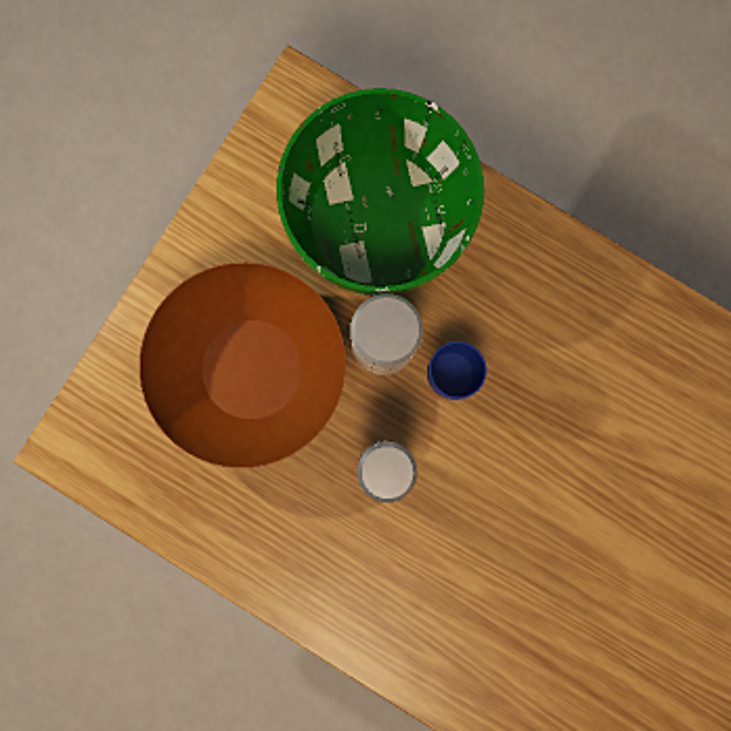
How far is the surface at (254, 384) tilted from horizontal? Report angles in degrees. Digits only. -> 0
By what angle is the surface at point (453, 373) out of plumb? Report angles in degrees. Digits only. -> 90
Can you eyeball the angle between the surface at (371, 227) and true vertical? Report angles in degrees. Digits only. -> 90
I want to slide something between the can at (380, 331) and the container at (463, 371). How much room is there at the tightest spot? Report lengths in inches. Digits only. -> 0.7
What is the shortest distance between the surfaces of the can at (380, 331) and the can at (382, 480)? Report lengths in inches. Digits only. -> 2.7
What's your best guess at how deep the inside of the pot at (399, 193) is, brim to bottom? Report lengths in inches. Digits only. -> 4.2
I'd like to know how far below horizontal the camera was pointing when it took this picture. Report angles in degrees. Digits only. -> 85
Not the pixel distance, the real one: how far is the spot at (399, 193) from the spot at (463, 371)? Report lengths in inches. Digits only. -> 8.0
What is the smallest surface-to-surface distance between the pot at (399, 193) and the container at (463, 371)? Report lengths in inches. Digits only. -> 2.4
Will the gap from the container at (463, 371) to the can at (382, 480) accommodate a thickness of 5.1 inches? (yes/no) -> No
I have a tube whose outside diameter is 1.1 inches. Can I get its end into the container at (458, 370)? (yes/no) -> Yes
